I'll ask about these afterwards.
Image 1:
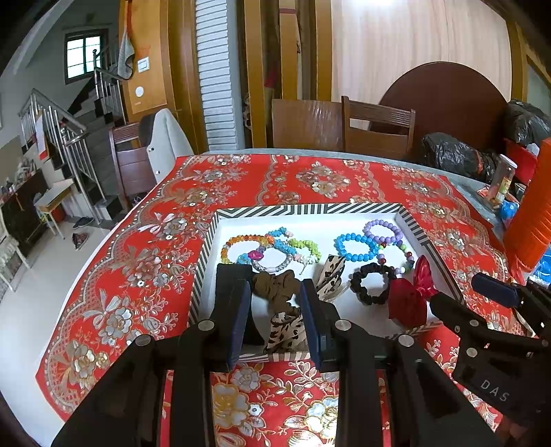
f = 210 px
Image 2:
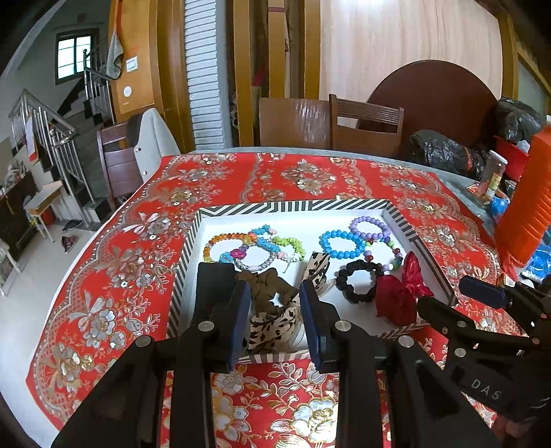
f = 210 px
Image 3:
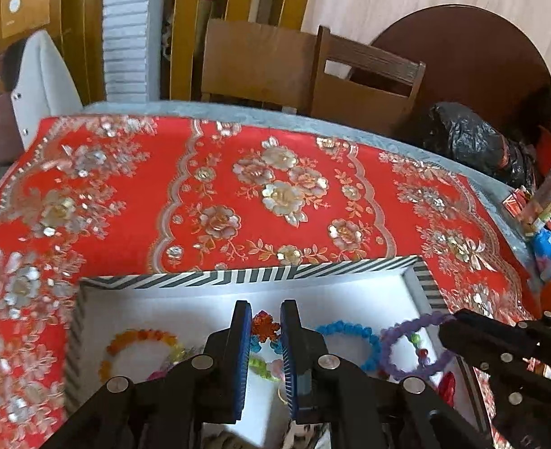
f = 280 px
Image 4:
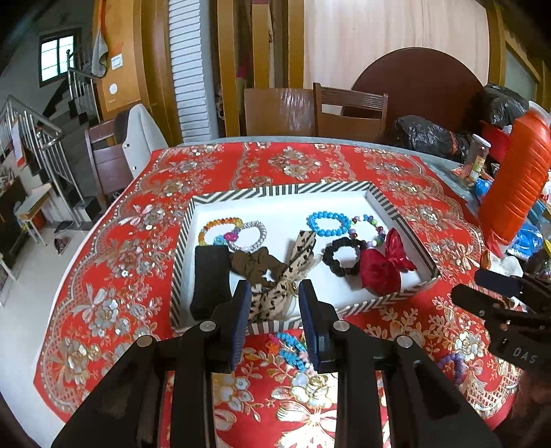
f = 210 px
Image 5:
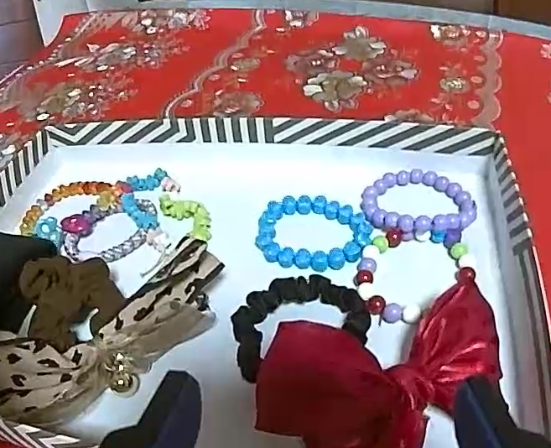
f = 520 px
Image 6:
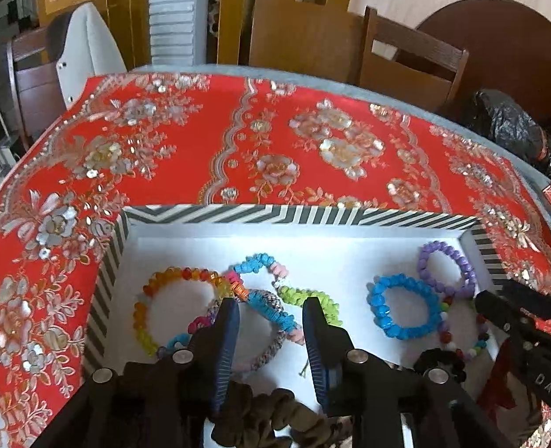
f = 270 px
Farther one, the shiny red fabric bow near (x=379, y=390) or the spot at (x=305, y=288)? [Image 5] The spot at (x=305, y=288)
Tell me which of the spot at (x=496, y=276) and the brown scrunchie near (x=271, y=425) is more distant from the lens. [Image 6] The spot at (x=496, y=276)
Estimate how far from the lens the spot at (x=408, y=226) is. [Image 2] 28.8 centimetres
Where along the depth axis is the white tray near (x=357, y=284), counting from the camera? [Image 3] 26.5 centimetres
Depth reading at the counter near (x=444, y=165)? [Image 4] 57.9 centimetres
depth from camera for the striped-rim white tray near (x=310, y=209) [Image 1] 33.8 centimetres
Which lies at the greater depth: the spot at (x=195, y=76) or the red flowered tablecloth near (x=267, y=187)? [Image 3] The spot at (x=195, y=76)
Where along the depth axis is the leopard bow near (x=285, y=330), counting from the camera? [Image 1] 16.9 centimetres
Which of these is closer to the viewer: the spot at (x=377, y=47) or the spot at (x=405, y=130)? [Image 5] The spot at (x=405, y=130)
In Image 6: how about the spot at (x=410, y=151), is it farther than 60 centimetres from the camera No
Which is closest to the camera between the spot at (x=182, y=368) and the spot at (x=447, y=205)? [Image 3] The spot at (x=182, y=368)
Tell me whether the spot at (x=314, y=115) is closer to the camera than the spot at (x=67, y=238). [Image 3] No
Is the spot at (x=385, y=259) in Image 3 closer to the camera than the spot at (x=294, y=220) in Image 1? Yes
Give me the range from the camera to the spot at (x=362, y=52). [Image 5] 48.3 centimetres
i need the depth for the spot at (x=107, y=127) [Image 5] 35.5 centimetres
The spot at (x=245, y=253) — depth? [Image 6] 20.0 centimetres
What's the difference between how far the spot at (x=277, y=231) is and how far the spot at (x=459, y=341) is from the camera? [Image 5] 9.8 centimetres
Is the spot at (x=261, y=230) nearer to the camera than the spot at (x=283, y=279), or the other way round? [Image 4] The spot at (x=283, y=279)
